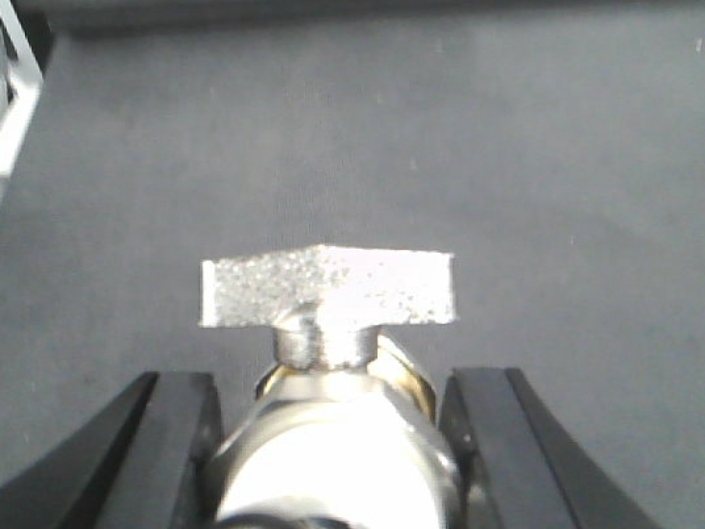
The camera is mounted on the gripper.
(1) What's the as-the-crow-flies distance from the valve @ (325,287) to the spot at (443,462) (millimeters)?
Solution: 35 millimetres
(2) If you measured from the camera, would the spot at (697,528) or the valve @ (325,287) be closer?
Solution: The valve @ (325,287)
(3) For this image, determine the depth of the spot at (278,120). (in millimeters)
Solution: 734 millimetres
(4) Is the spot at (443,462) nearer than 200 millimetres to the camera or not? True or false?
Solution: True
